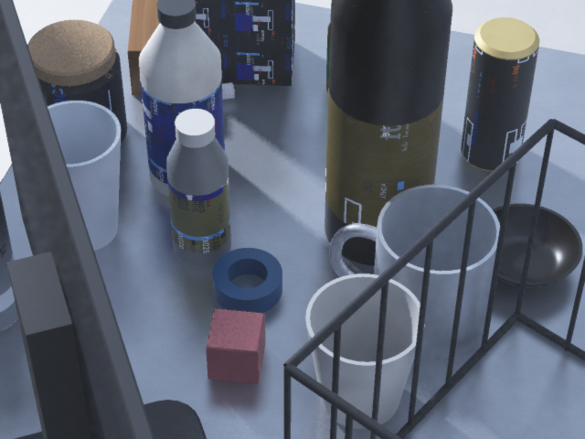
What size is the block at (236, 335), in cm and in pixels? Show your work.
Physical span ≈ 5.3 cm
Opposite edges: (232, 381), (239, 311)
Span in pixels = √((239 − 232)² + (381 − 311)²) = 70 px
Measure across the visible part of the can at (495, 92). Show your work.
Physical span ≈ 5.1 cm
Opposite edges: (468, 89), (529, 98)
Span in pixels = √((529 − 468)² + (98 − 89)²) = 62 px
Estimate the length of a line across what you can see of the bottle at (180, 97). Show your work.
Physical span ≈ 6.4 cm
Opposite edges: (142, 99), (222, 95)
Span in pixels = √((222 − 142)² + (99 − 95)²) = 80 px
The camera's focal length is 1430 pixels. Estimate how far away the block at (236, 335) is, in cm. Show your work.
Distance = focal length × physical span / span in pixels = 1430 × 5.3 / 70 = 108.3 cm
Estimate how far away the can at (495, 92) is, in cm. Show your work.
Distance = focal length × physical span / span in pixels = 1430 × 5.1 / 62 = 117.6 cm
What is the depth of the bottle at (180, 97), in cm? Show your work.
Distance = focal length × physical span / span in pixels = 1430 × 6.4 / 80 = 114.4 cm
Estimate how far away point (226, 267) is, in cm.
114.0
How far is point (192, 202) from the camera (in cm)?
111.4
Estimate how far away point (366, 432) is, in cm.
105.3
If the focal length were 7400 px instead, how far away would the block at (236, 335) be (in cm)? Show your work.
Distance = focal length × physical span / span in pixels = 7400 × 5.3 / 70 = 560.3 cm
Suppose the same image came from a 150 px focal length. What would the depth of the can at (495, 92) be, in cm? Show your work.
Distance = focal length × physical span / span in pixels = 150 × 5.1 / 62 = 12.3 cm
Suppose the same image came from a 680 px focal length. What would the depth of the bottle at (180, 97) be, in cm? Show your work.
Distance = focal length × physical span / span in pixels = 680 × 6.4 / 80 = 54.4 cm
